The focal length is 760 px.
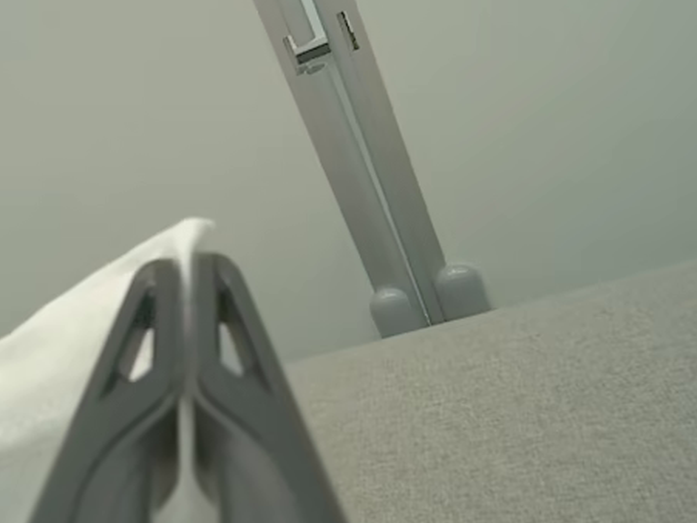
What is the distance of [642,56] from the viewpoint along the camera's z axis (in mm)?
676

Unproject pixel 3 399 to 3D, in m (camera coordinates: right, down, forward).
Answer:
(-0.051, 0.021, 0.108)

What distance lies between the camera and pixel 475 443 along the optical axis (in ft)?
1.200

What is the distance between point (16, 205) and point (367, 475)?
0.528 metres

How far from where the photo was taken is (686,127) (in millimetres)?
703

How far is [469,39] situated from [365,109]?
102 mm

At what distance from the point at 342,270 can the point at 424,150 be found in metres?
0.140

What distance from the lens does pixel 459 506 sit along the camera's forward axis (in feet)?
1.100

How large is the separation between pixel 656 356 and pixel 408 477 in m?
0.126

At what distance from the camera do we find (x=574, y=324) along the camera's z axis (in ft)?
1.438

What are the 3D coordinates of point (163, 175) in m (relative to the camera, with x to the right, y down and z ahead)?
(-0.176, -0.082, 0.721)

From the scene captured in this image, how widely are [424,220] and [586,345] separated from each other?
349 millimetres

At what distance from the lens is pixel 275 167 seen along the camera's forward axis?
720 millimetres

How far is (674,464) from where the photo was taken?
32.7 centimetres

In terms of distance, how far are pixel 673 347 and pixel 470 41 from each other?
36.1cm

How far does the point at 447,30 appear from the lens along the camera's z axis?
2.189ft

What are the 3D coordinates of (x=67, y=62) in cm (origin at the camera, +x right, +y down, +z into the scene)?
(-25.8, -18.6, 67.2)

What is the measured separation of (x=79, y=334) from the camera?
0.368 feet
